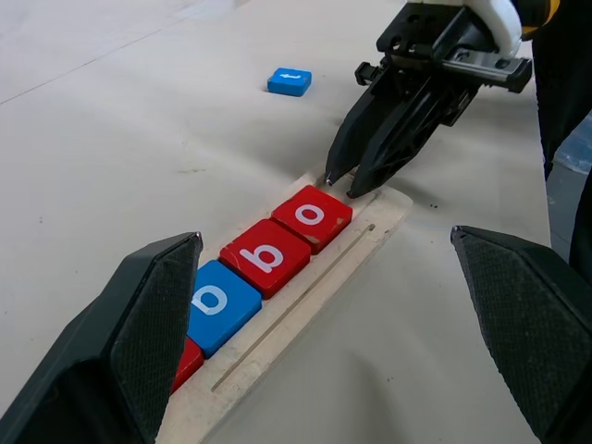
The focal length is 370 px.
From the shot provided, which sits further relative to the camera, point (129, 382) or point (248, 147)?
point (248, 147)

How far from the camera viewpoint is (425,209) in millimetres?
198

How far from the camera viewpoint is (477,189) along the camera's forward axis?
8.41 inches

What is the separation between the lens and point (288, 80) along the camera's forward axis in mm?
287

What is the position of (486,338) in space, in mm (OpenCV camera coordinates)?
(45, 28, 87)

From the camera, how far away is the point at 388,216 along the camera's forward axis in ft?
0.62

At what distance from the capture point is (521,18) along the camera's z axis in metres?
0.19

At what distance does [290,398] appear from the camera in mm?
124

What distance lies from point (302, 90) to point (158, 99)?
0.11m

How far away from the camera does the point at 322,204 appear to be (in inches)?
7.25

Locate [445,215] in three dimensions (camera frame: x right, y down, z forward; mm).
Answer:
(79, -3, 195)

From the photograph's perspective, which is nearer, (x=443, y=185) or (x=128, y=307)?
(x=128, y=307)

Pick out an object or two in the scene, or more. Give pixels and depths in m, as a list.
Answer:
- wooden tray [363,241]: 0.177 m

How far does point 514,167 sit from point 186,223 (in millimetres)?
204

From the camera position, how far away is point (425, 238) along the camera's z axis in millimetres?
183

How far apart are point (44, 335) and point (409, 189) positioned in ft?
0.61

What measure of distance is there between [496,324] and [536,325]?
0.56 inches

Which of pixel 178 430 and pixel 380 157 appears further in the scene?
pixel 380 157
